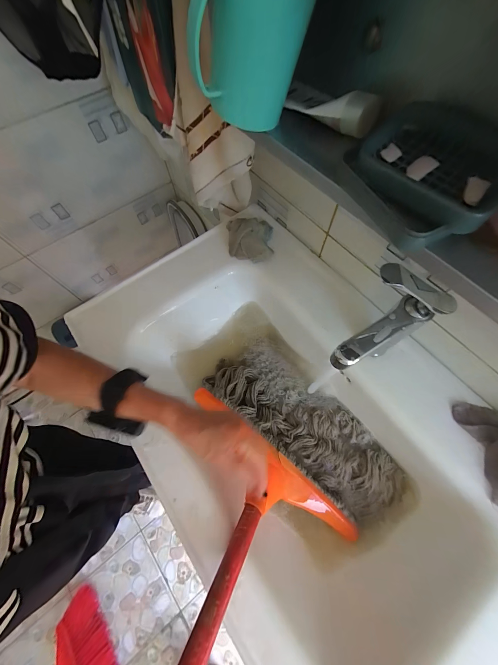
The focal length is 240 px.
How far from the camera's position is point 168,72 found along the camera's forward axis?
1.197ft

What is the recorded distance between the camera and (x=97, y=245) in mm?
948

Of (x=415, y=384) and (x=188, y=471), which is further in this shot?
(x=415, y=384)

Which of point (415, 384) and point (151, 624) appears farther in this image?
point (151, 624)

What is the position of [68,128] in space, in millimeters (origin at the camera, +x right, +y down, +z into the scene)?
(-455, -514, 608)

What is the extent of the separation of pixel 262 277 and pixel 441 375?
355 mm

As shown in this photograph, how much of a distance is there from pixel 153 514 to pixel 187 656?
0.899 meters

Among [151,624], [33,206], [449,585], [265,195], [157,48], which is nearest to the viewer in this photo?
[449,585]

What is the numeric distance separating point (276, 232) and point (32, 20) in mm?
488

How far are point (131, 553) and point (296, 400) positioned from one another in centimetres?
99.9

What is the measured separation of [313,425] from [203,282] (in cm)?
36.0

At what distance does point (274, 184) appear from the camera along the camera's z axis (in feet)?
1.468

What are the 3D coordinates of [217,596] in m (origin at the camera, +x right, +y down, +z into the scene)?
(-0.035, 0.292, 0.266)

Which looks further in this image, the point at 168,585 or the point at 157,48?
the point at 168,585

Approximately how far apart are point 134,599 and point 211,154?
140.0 cm

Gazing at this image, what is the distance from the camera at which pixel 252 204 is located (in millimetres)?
548

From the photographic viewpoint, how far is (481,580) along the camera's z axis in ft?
1.002

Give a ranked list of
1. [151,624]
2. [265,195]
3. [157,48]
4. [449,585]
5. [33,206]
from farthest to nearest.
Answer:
[151,624], [33,206], [265,195], [157,48], [449,585]

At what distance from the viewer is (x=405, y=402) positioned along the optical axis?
41.0 cm

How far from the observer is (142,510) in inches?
36.03

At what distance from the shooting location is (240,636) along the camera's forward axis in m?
0.281

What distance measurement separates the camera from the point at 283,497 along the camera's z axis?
378 millimetres

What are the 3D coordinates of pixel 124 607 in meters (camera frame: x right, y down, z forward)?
(-0.448, 0.992, 0.868)
